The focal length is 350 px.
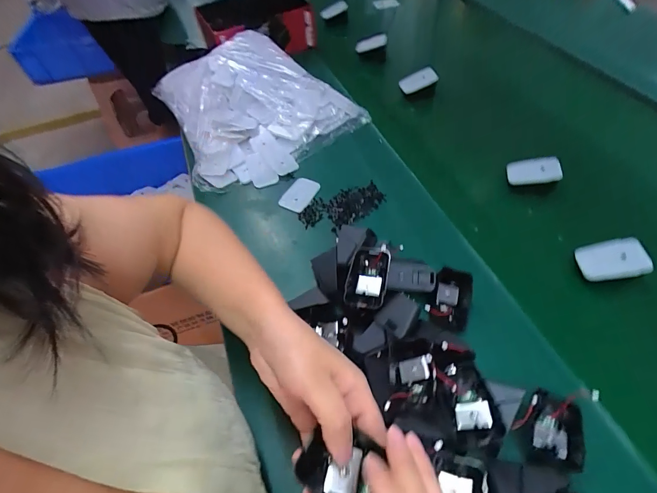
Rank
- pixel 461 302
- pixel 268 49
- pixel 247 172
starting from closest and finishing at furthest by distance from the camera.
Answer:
pixel 461 302 < pixel 247 172 < pixel 268 49

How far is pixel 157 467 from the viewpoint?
181 mm

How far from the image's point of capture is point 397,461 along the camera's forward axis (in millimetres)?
200

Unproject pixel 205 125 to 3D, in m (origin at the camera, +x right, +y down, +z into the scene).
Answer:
(-0.221, -0.218, 0.629)

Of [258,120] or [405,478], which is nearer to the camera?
[405,478]

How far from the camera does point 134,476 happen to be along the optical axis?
172mm

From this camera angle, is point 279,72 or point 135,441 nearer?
point 135,441

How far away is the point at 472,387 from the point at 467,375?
11 millimetres

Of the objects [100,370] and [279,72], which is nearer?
[100,370]

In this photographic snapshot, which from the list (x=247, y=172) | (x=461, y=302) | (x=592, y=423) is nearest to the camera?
(x=592, y=423)

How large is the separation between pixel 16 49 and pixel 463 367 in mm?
2084

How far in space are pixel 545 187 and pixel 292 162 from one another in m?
0.406

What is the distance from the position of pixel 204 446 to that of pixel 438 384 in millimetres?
216

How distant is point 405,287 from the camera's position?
409 mm

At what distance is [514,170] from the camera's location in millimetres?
544

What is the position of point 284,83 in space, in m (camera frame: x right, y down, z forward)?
(-0.083, -0.310, 0.666)

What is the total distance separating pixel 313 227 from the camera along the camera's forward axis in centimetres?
52.8

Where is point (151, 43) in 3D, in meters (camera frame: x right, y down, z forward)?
(-0.483, -0.552, 0.955)

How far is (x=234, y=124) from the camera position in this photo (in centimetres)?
62.8

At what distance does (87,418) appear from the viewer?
0.167m

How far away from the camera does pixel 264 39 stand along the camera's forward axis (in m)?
0.741

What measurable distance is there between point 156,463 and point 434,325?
30.6 centimetres

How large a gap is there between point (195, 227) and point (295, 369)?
0.590ft
